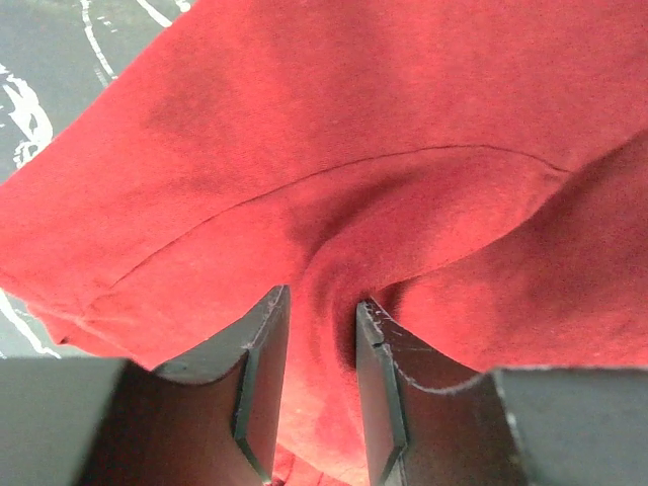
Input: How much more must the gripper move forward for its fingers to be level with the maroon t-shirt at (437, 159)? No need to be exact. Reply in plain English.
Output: Close to 38 millimetres.
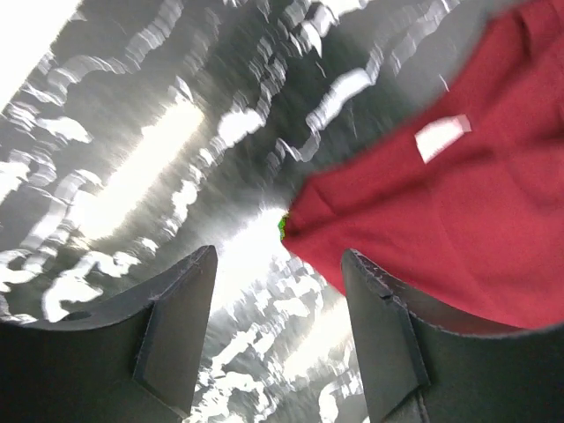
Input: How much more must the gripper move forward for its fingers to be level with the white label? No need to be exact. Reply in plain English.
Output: Close to 109 millimetres.
